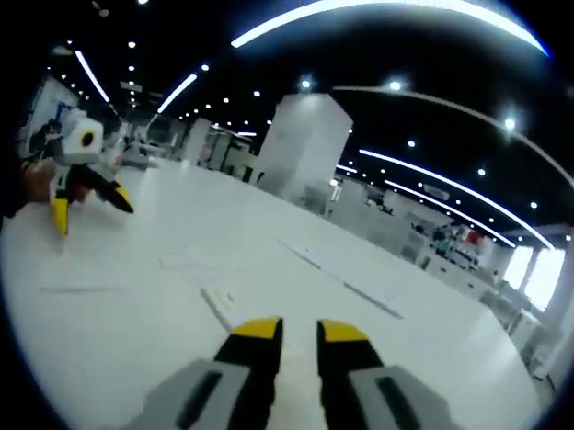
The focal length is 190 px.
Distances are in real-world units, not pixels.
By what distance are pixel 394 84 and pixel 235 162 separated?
434.2 cm

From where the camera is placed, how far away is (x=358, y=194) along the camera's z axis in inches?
90.08

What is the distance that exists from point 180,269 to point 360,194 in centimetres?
235.5

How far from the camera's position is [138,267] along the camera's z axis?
0.494 feet

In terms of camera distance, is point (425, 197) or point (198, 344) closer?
point (198, 344)

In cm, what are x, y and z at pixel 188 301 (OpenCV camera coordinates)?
(-9.0, 7.6, 14.5)

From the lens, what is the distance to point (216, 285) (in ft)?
0.615

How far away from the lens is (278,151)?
10.140 ft

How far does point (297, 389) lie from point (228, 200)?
1.945ft

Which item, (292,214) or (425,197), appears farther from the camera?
(425,197)

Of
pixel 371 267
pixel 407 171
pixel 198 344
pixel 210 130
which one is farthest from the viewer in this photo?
pixel 210 130

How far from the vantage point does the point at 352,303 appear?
25.0 centimetres

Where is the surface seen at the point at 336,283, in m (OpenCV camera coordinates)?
(0.082, 0.115, 0.303)

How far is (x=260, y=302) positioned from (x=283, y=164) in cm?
293.2

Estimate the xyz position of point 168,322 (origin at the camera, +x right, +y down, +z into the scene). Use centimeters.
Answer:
(-9.3, 8.1, 11.2)

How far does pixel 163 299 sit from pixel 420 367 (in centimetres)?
28.0

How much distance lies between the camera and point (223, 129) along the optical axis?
5407 mm

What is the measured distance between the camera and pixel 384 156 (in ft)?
14.083

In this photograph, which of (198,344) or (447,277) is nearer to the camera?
(198,344)

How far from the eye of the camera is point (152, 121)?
4.293m

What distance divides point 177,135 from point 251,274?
6427 millimetres

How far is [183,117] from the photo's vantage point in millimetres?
4947

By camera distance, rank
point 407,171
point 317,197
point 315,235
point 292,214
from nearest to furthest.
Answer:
1. point 315,235
2. point 292,214
3. point 317,197
4. point 407,171
